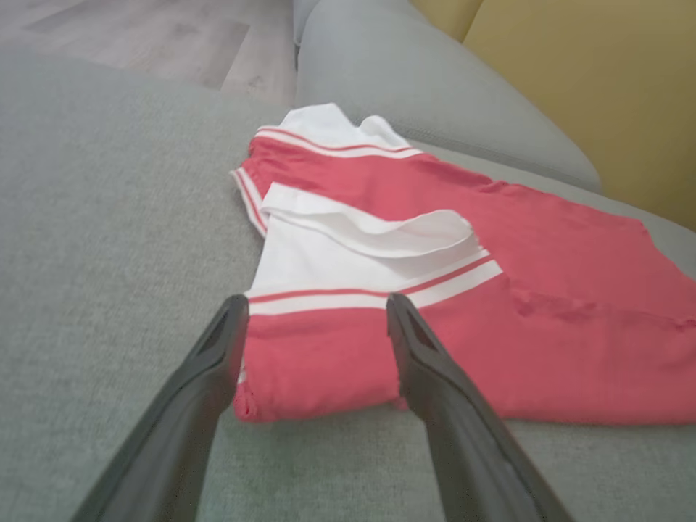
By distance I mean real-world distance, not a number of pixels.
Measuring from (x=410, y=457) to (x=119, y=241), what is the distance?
6.90 inches

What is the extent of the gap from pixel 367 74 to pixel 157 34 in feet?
4.308

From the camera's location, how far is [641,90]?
0.732 meters

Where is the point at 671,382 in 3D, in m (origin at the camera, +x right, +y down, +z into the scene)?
(0.203, 0.076, 0.228)

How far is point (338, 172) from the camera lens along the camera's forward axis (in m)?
0.270

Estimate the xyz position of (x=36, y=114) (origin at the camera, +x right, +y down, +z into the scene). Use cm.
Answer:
(-22.0, -10.5, 22.8)

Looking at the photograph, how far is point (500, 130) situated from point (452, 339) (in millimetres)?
570

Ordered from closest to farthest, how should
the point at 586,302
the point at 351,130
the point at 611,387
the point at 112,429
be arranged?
the point at 112,429 < the point at 611,387 < the point at 586,302 < the point at 351,130

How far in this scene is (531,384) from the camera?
18.9cm

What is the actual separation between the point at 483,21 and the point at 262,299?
1.577m

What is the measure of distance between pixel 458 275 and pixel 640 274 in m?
0.215

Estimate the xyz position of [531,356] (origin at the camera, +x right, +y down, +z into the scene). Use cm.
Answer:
(10.3, 5.4, 20.6)

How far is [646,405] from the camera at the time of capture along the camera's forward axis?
0.209 m

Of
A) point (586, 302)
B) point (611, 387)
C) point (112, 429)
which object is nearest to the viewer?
point (112, 429)

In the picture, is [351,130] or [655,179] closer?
[351,130]

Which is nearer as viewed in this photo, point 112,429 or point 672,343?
point 112,429

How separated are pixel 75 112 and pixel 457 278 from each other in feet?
0.962

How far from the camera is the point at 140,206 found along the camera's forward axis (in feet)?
0.632

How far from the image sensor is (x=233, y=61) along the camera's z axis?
1.475 m

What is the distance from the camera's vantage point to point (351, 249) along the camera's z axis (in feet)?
0.690

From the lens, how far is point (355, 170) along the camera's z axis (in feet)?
0.916

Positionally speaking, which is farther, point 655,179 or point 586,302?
point 655,179

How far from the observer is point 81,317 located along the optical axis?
0.140m
